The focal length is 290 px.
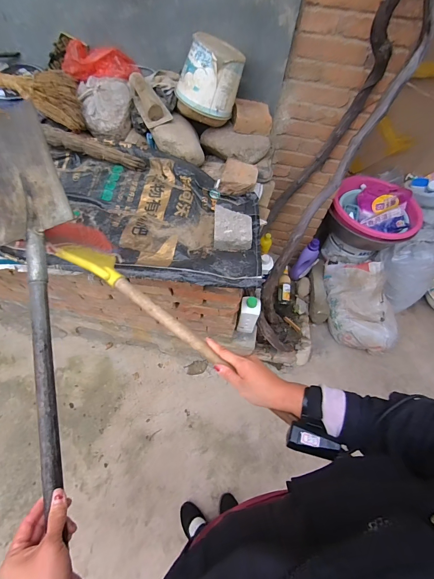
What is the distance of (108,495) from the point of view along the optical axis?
1.231 metres

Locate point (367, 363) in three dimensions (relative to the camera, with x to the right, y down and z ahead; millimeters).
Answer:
(835, 413, 1609)

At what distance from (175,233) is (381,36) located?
2.604ft

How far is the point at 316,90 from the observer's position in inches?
42.24

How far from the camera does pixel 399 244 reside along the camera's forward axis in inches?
63.41

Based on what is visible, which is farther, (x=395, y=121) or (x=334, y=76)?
(x=395, y=121)

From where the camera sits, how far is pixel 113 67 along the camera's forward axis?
3.394 ft

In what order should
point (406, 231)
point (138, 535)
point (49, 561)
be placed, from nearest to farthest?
point (49, 561)
point (138, 535)
point (406, 231)

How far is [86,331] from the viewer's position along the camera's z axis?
1564 millimetres

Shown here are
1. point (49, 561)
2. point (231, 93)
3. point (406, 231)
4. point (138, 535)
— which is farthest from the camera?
point (406, 231)

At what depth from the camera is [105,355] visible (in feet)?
5.181

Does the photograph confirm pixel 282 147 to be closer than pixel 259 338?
Yes

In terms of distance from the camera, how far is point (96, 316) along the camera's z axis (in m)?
1.319

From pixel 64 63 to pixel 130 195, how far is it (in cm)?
59.2

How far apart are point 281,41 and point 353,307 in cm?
122.2

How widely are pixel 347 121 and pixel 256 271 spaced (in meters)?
0.793

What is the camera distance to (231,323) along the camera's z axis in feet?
3.787

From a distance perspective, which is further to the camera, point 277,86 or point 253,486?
point 253,486

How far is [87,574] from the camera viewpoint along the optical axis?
1.079 metres

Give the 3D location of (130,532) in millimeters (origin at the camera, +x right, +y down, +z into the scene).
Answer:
(-354, 990, 1178)

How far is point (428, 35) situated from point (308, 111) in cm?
41.0

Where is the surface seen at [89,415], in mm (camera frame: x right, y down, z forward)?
(-613, 604, 1390)

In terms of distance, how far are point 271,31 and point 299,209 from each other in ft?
2.419
